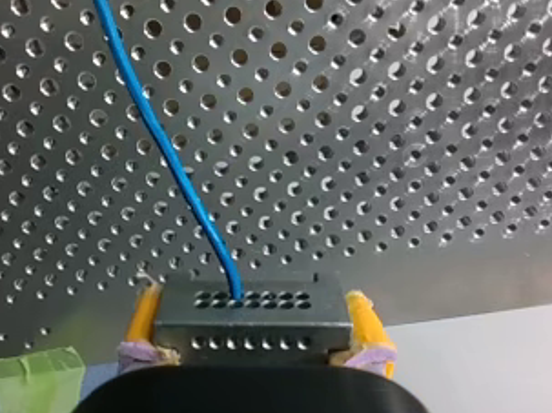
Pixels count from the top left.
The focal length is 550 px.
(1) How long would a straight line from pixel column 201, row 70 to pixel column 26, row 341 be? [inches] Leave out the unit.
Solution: 9
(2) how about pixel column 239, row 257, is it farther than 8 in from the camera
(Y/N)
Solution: Y
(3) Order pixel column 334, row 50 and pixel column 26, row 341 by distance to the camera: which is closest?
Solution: pixel column 334, row 50
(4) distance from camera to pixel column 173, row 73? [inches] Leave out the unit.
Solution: 11
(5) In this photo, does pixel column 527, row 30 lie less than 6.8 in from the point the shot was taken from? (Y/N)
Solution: N
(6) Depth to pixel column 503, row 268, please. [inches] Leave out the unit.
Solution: 14
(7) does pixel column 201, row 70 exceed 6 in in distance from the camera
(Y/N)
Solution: Y
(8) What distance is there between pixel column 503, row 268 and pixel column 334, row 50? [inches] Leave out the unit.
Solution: 7
